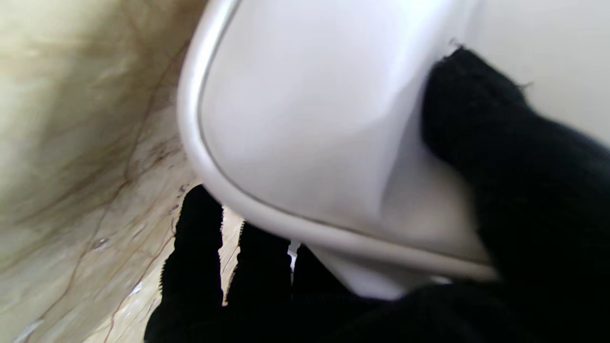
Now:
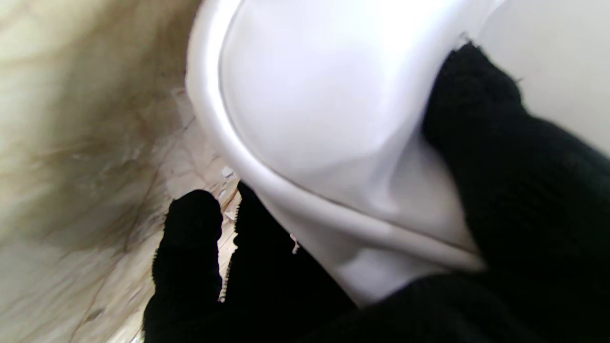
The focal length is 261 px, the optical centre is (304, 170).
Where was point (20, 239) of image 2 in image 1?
[22, 135]
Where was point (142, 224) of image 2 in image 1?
[141, 152]
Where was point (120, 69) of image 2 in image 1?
out of view
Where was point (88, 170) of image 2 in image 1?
[86, 73]
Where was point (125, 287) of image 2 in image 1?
[128, 220]
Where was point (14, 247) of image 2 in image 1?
[16, 143]
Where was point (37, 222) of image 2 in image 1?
[38, 119]
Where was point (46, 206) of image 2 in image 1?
[46, 104]
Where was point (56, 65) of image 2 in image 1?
out of view
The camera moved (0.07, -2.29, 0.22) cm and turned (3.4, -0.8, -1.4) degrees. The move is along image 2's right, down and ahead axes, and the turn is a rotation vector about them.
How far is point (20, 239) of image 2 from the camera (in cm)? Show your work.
In image 1: (22, 135)
Lens distortion: too large to triangulate
Depth by eye: about 6.1 cm
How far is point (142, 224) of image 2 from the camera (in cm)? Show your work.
In image 1: (141, 152)
Lens distortion: small
Without the rotation = (141, 152) rotated by (-3.4, 0.8, 1.4) degrees = (147, 164)
Shift in y = 164 - 224 = -60 px
Pixels from centre = 164 - 170 = -6 px
Depth = (focal length * move down - pixels from centre * move ahead) / shift = (261 * (-2.29) - (-6) * 0.22) / (-60) = (-597.69 - (-1.32)) / (-60) = -596.37 / (-60) = 9.9 cm
